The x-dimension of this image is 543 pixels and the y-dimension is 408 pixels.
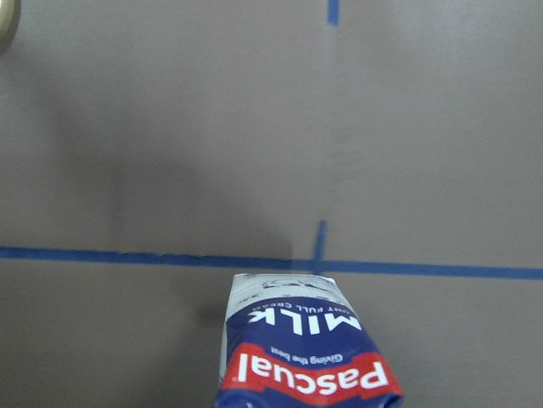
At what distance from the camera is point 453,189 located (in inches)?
13.54

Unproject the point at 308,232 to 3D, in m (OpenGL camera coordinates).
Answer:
(0.031, -0.022, -0.339)

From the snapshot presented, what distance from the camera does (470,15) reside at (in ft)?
1.138

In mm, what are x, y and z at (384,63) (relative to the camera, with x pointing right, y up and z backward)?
(98, 124, -343)

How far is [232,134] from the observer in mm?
338

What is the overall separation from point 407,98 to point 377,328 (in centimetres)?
20.1

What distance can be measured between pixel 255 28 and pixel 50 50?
17.5cm

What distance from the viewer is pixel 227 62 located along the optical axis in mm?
338

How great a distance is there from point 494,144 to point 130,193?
31.8cm

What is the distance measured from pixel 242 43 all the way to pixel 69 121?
160 mm

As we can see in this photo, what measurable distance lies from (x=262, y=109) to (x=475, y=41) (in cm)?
19.8

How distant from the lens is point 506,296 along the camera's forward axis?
344 mm

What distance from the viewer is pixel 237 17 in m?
0.339

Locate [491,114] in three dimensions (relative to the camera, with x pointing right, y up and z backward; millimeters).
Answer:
(193, 81, -346)

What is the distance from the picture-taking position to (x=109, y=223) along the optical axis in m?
0.333

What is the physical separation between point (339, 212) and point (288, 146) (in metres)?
0.072

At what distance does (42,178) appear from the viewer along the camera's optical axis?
332 mm

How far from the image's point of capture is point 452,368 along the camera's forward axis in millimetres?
342
